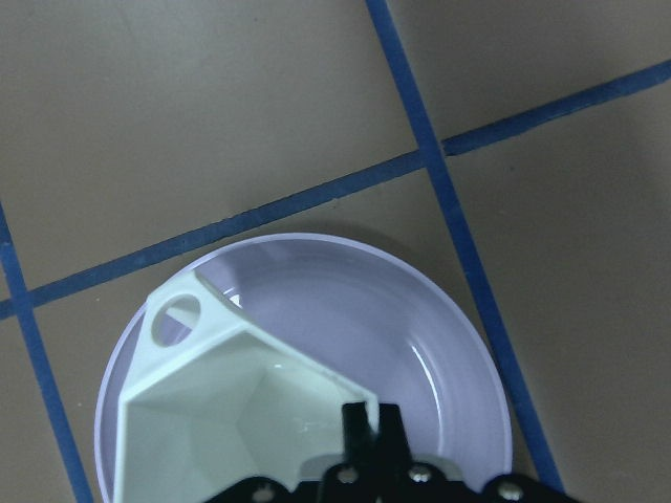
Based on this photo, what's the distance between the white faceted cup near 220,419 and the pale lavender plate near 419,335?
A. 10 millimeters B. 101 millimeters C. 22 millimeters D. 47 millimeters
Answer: B.
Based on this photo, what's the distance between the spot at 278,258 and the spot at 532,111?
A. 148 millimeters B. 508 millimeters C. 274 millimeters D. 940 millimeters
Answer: A.
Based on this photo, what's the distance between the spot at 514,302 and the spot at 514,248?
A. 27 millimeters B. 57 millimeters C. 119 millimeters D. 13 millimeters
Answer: A.
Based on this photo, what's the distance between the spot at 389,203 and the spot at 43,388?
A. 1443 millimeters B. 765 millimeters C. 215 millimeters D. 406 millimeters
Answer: C.
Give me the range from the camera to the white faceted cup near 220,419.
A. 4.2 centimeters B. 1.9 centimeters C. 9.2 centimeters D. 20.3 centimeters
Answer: D.
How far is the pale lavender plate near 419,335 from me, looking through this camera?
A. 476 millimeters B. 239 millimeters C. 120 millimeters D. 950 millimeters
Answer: B.
